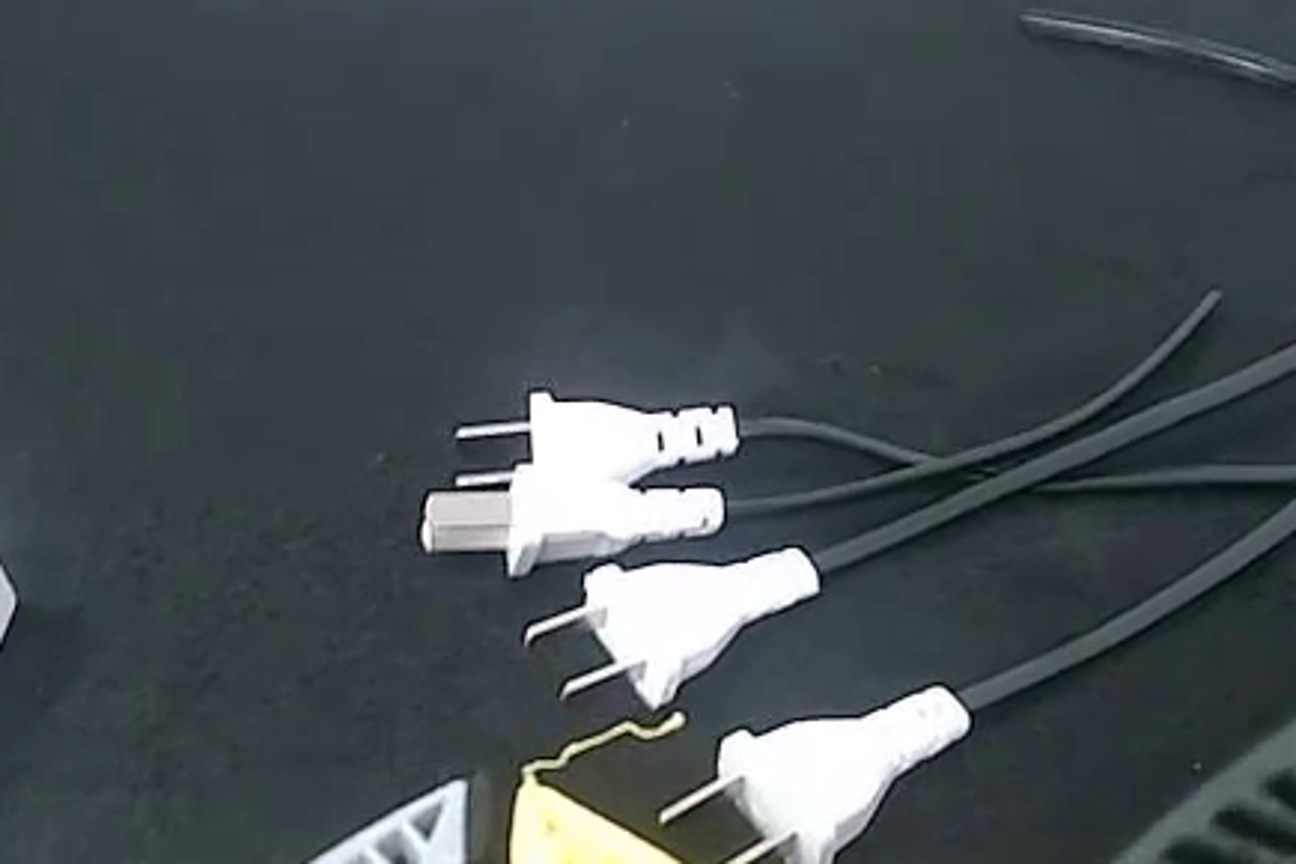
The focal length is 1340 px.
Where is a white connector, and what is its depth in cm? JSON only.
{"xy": [552, 516], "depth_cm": 25.2}
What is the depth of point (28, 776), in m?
0.222
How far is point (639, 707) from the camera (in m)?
0.232
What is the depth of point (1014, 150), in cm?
32.3
